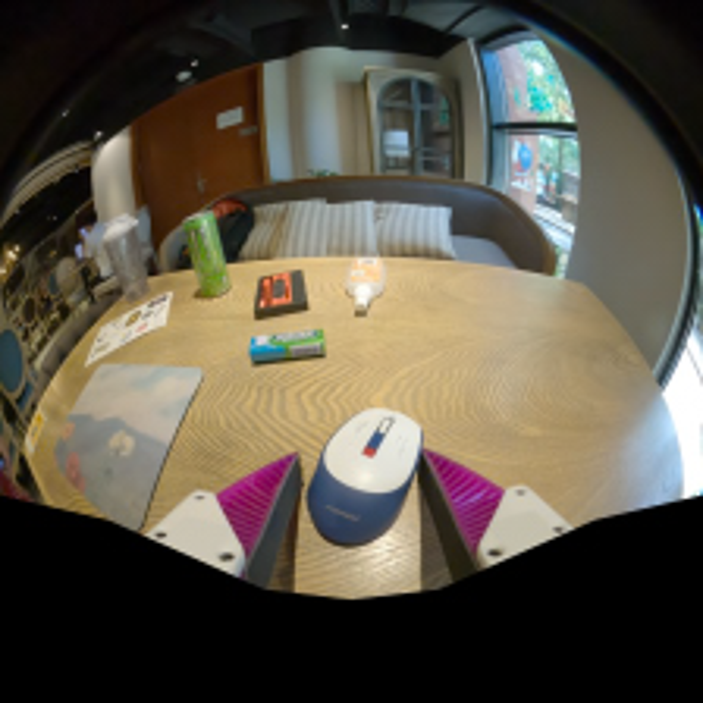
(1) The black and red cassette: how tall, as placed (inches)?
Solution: approx. 0.7 in
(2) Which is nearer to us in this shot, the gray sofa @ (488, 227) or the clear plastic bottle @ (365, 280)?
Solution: the clear plastic bottle
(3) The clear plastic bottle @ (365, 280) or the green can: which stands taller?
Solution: the green can
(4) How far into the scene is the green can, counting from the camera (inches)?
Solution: approx. 14.9 in
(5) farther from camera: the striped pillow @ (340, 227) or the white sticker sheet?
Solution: the striped pillow
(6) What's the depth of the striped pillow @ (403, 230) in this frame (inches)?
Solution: approx. 42.1 in
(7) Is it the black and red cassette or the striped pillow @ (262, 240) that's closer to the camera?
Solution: the black and red cassette
